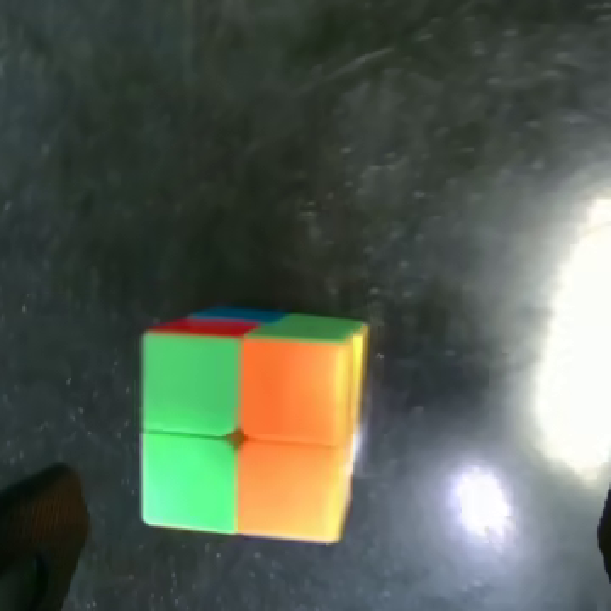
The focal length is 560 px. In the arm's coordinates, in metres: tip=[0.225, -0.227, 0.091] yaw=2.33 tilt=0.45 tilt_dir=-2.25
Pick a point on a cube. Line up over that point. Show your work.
Cube: at (250, 423)
Where the gripper would land: (391, 362)
Gap right in the picture ≈ -0.029 m
Gap up in the picture ≈ -0.001 m
Picture right, in the arm's axes = (cos(yaw), sin(yaw)) = (cos(2.33), sin(2.33)) = (-0.688, 0.725)
Picture up, in the arm's axes = (-sin(yaw), cos(yaw)) = (-0.725, -0.688)
Move = gap right × picture right + gap up × picture up = -0.029 × (-0.688, 0.725) + (-0.001) × (-0.725, -0.688) = (0.021, -0.020) m
New position = tip + move = (0.225, -0.227) + (0.021, -0.020) = (0.246, -0.247) m
Distance to move = √(0.021² + (-0.020)²) = 0.029 m
Lined up already (within 0.02 m)? 0.029 ≥ 0.02, so no
